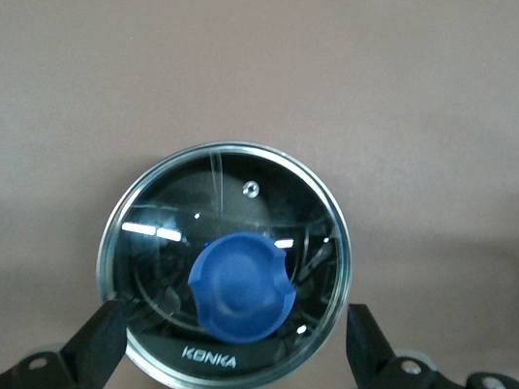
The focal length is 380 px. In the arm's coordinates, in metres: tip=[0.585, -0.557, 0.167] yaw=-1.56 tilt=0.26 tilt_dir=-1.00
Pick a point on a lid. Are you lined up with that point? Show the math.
Lid: at (224, 254)
Where the gripper would land: (225, 300)
Offset right in the picture ≈ -0.001 m
Offset up in the picture ≈ 0.025 m
Picture right, in the arm's axes = (cos(yaw), sin(yaw)) = (cos(-1.56), sin(-1.56)) = (0.011, -1.000)
Picture up, in the arm's axes = (-sin(yaw), cos(yaw)) = (1.000, 0.011)
Move = offset right * picture right + offset up * picture up = -0.001 * (0.011, -1.000) + 0.025 * (1.000, 0.011) = (0.025, 0.001) m
New position = tip + move = (0.585, -0.557) + (0.025, 0.001) = (0.610, -0.556) m
Length of the move = sqrt(0.025^2 + 0.001^2) = 0.025 m
Lined up (within 0.02 m)? 0.025 >= 0.02, so no
